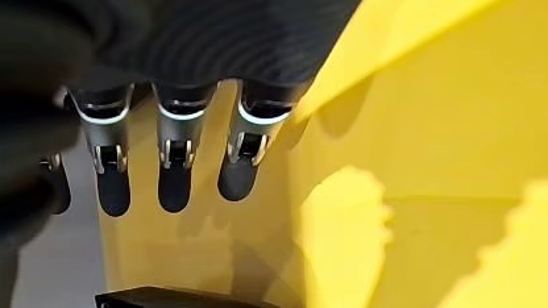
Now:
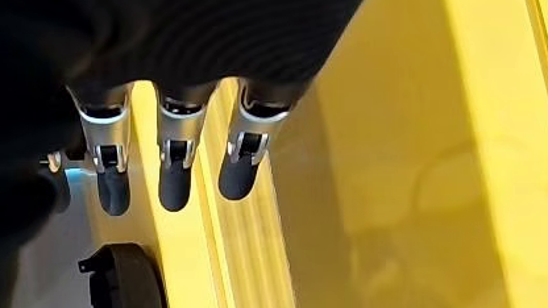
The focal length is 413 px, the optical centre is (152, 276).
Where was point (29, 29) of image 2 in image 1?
on the gripper
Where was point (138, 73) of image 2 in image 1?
on the gripper
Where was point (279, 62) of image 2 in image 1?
on the gripper
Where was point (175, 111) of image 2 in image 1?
on the gripper
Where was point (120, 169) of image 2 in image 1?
on the gripper
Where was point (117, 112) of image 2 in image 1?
on the gripper
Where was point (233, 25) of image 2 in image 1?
on the gripper
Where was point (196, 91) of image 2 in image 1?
on the gripper
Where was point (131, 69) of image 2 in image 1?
on the gripper
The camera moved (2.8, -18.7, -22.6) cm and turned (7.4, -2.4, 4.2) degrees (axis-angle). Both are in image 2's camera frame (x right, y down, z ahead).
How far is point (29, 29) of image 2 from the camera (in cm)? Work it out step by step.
Match in image 1: it moves with the camera, so can't triangulate
Depth ≈ 5.1 cm
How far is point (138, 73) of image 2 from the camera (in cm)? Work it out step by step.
Match in image 1: it moves with the camera, so can't triangulate
Depth ≈ 7.9 cm
